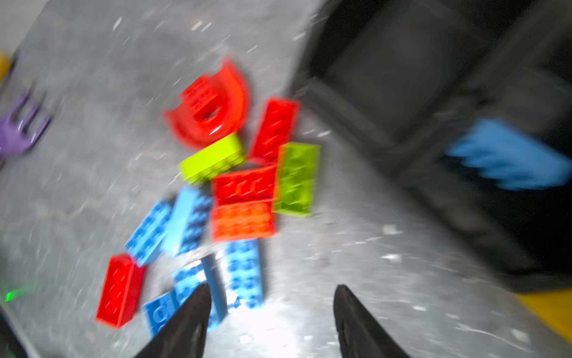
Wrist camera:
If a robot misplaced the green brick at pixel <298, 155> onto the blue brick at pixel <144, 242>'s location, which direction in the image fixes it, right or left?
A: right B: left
A: right
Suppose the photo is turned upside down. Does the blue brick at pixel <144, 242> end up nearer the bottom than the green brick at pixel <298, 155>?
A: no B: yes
A: no
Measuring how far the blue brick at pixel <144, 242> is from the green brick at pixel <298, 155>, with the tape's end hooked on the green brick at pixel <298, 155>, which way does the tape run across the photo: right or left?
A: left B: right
A: left
